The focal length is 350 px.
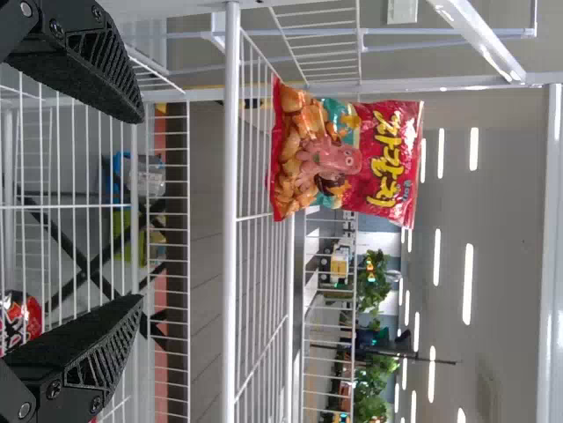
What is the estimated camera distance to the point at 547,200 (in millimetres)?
451

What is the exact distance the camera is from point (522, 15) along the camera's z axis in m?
1.314

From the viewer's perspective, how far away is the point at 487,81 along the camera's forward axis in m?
0.461

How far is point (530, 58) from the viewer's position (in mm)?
1309

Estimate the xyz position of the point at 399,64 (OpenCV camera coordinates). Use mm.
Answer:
(493, -594, 1426)

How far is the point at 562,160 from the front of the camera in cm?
44.5

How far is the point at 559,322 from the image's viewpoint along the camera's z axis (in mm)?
453

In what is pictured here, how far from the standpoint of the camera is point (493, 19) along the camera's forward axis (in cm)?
133.6

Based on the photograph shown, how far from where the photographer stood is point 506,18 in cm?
132.6

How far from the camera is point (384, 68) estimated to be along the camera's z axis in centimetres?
144.2
